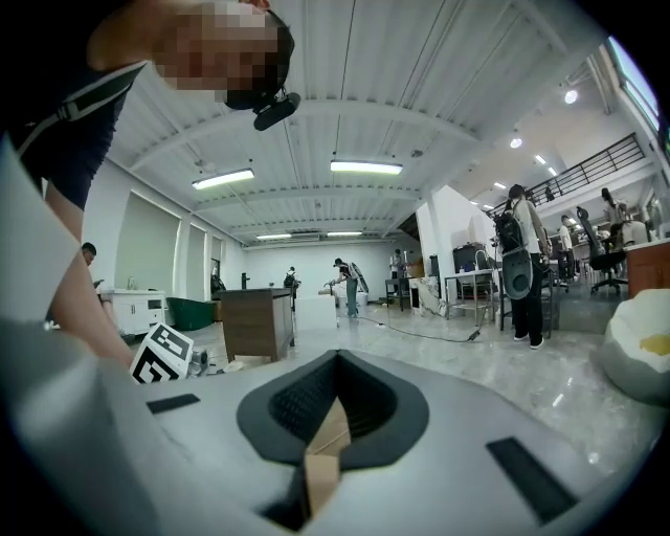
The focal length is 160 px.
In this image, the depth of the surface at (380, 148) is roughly 7.3 ft.
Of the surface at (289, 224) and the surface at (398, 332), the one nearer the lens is the surface at (398, 332).
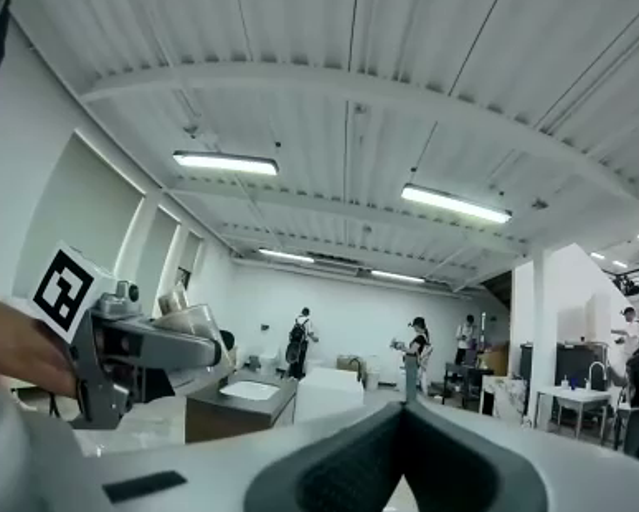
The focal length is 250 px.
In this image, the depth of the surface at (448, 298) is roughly 15.4 ft.
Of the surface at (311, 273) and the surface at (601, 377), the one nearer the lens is the surface at (601, 377).
